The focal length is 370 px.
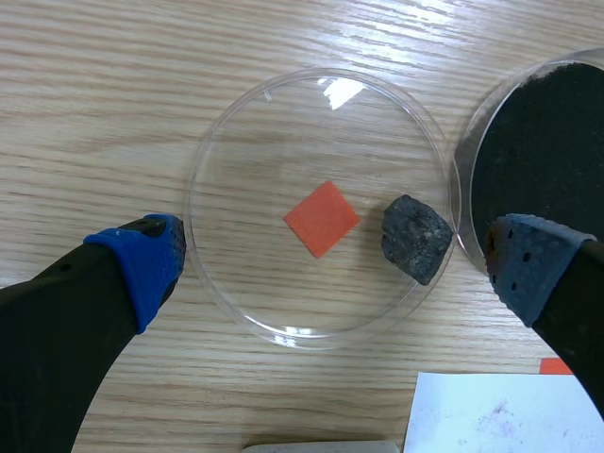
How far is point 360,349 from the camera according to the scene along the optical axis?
5.69 inches

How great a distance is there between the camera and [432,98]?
0.13 metres

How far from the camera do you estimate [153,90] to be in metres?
0.12

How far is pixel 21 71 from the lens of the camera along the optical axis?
10.9 cm

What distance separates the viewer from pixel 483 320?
152mm

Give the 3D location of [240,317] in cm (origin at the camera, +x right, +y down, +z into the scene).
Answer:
(-2.3, 3.0, 13.4)

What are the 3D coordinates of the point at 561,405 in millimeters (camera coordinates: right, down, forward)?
(116, 78, 167)

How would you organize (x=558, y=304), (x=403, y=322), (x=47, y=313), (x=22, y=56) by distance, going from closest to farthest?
1. (x=47, y=313)
2. (x=558, y=304)
3. (x=22, y=56)
4. (x=403, y=322)

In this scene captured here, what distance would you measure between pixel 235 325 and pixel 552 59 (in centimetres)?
15.0

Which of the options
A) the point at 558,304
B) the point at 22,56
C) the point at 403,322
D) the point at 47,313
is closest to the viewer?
the point at 47,313

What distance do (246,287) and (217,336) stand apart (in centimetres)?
2.1

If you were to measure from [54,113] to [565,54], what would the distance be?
0.578 ft

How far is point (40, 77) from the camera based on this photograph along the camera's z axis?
0.11 meters

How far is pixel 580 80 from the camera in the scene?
0.446ft

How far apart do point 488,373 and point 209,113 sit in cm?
15.2

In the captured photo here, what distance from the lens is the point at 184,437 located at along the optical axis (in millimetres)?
138

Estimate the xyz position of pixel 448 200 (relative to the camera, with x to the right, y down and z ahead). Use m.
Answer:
(0.054, -0.012, 0.138)

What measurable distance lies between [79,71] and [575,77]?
17.0cm

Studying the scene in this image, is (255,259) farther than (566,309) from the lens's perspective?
Yes

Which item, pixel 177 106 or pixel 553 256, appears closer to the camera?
pixel 553 256

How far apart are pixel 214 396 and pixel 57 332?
0.09 m

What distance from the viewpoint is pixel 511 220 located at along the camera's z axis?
0.10m

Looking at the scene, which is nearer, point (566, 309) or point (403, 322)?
point (566, 309)
